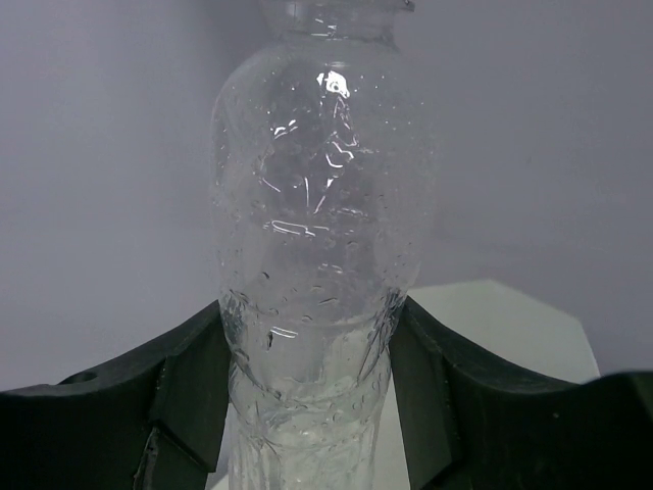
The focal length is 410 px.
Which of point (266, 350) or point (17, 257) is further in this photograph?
point (17, 257)

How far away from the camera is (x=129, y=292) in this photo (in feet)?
1.723

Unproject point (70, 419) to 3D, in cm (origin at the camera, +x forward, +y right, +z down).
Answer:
(5.1, -3.3, 2.2)

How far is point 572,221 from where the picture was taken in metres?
0.389

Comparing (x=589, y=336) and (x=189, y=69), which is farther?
(x=189, y=69)

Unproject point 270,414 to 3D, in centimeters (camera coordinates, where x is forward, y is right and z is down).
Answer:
(14.2, -2.0, 5.9)

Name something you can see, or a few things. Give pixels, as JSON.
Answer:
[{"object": "bottle", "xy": [321, 254]}]

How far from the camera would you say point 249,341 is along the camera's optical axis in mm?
140

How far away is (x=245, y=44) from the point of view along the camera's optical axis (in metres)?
0.457

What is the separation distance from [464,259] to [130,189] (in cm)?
44.2

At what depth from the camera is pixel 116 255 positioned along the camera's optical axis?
1.668 ft

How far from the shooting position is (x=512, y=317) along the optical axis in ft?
1.171

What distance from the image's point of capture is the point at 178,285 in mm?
562

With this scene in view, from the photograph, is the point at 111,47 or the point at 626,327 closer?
the point at 626,327

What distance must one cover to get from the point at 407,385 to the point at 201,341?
56 mm

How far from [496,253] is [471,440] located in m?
0.467

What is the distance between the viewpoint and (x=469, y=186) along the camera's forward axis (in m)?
0.462

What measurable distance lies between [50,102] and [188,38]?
0.176 m
